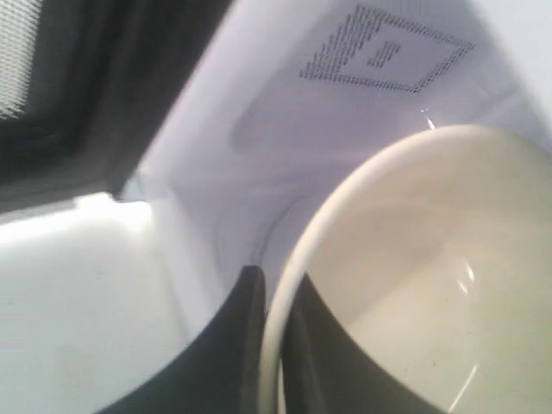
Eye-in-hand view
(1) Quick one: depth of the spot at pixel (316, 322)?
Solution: about 8.8 centimeters
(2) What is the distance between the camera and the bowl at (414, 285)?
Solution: about 15.7 centimeters
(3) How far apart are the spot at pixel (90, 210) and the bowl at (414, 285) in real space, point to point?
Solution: about 19.8 centimeters
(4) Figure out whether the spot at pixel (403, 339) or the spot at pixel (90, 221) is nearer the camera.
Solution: the spot at pixel (403, 339)
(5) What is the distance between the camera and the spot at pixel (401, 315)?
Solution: about 15.6 centimeters
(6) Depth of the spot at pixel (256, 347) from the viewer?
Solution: about 8.0 centimeters
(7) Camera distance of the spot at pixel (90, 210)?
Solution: about 26.4 centimeters
